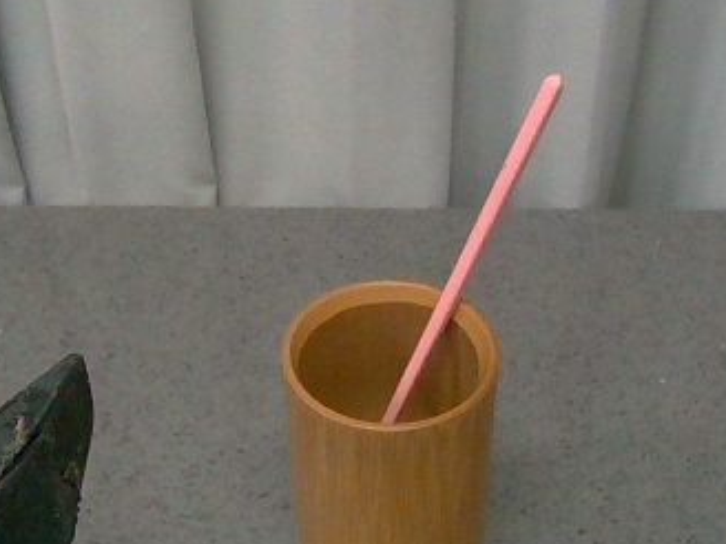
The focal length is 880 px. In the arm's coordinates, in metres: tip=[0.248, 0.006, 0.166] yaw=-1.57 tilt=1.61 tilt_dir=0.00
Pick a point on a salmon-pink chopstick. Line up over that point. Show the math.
Salmon-pink chopstick: at (550, 91)
Where the gripper would land: below the image
Offset right in the image ≈ 0.059 m
Offset up in the image ≈ 0.225 m
Image right, in the arm's axes = (cos(yaw), sin(yaw)) = (cos(-1.57), sin(-1.57)) = (0.001, -1.000)
Image up, in the arm's axes = (-sin(yaw), cos(yaw)) = (1.000, 0.001)
Move = offset right × image right + offset up × image up = 0.059 × (0.001, -1.000) + 0.225 × (1.000, 0.001) = (0.225, -0.059) m
Target = tip + move = (0.248, 0.006) + (0.225, -0.059) = (0.473, -0.053) m
Length of the move = √(0.225² + (-0.059)²) = 0.233 m
Already lined up (within 0.02 m)? 0.233 ≥ 0.02, so no
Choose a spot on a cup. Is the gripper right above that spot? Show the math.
Cup: at (388, 496)
Where the gripper would land: below the image
Offset right in the image ≈ -0.004 m
Offset up in the image ≈ 0.143 m
Image right, in the arm's axes = (cos(yaw), sin(yaw)) = (cos(-1.57), sin(-1.57)) = (0.001, -1.000)
Image up, in the arm's axes = (-sin(yaw), cos(yaw)) = (1.000, 0.001)
Move = offset right × image right + offset up × image up = -0.004 × (0.001, -1.000) + 0.143 × (1.000, 0.001) = (0.143, 0.004) m
Target = tip + move = (0.248, 0.006) + (0.143, 0.004) = (0.391, 0.010) m
Length of the move = √(0.143² + 0.004²) = 0.143 m
Lined up (within 0.02 m)? 0.143 ≥ 0.02, so no
